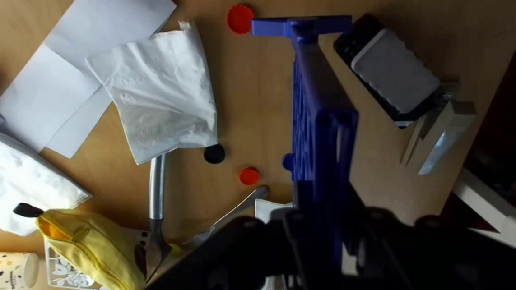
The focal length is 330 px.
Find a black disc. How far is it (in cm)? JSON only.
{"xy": [215, 154], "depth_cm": 48.4}
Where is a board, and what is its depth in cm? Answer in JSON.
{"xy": [332, 99], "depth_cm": 13.6}
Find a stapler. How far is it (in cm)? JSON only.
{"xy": [441, 133], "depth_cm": 43.2}
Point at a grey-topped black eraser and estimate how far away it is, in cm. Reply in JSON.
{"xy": [396, 72], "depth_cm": 38.4}
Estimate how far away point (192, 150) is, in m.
0.484
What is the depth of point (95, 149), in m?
0.473
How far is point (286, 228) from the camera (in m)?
0.122
